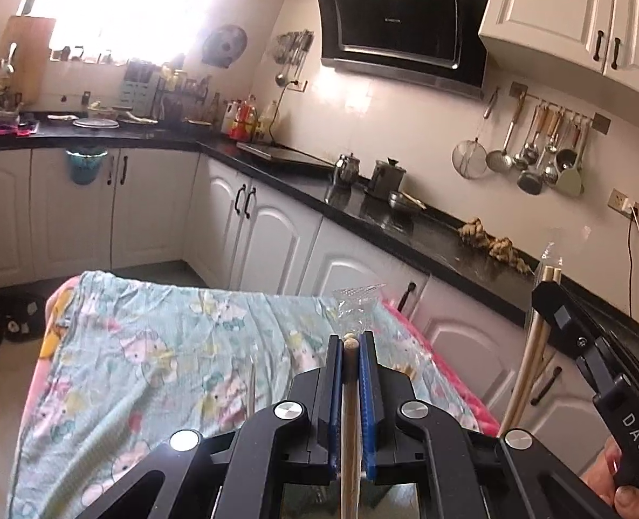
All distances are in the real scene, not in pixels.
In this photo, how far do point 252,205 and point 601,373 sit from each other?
126.3 centimetres

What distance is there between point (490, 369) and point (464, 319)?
6.08 inches

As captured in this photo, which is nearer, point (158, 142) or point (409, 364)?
point (409, 364)

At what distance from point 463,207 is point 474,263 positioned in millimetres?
464

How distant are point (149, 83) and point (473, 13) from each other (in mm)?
1670

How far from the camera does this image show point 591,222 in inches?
36.59

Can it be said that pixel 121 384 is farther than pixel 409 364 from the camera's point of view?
No

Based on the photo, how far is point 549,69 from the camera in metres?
0.818

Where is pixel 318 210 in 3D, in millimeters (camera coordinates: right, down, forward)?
(-4, -154, 1046)

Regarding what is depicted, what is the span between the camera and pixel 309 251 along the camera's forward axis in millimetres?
1101

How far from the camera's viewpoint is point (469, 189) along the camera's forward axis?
124.5 cm

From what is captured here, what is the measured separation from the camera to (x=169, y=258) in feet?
5.372

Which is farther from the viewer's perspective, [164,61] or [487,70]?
[164,61]

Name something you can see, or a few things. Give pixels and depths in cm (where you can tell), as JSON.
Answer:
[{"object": "clear wrapper", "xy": [349, 464]}, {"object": "wall", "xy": [520, 214], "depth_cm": 111.8}]

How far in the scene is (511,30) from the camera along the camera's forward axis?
0.764m

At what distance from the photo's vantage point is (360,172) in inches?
61.71

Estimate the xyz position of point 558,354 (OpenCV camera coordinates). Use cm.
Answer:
(56.5, 22.4, 61.9)

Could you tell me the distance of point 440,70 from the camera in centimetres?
115.3
